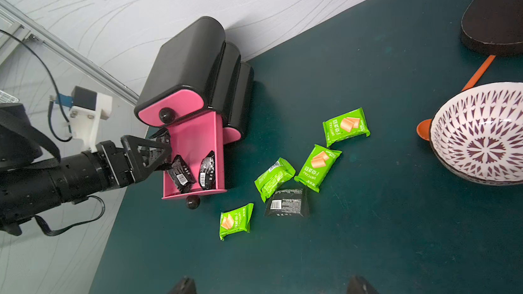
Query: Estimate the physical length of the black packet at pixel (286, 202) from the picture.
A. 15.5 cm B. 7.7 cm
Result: B. 7.7 cm
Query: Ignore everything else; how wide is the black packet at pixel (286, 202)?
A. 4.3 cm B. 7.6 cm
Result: A. 4.3 cm
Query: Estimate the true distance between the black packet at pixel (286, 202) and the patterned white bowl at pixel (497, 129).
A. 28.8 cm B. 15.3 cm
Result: A. 28.8 cm
